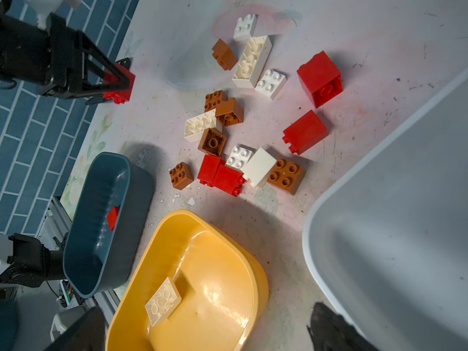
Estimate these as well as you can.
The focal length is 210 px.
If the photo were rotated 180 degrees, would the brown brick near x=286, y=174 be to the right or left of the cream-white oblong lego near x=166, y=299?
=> left
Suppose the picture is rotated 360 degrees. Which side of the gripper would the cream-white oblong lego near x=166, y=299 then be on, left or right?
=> left
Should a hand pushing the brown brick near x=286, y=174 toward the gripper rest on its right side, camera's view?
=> yes
